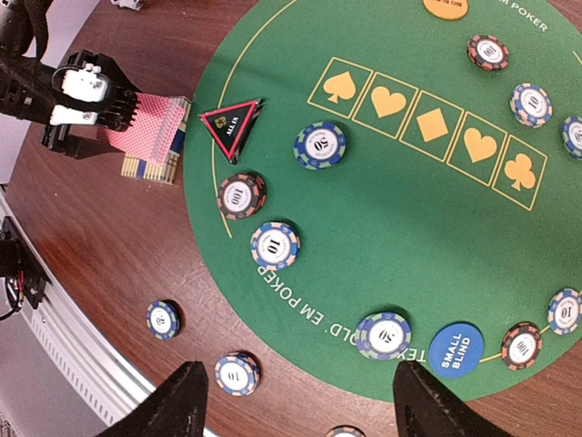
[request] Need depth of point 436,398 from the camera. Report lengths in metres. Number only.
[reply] 0.065
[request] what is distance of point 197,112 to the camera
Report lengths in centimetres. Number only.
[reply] 30.2
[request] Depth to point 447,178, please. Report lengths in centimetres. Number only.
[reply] 23.4
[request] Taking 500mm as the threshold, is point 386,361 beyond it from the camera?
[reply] No
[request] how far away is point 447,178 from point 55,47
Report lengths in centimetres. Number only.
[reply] 67.3
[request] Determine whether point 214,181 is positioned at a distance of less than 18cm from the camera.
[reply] No
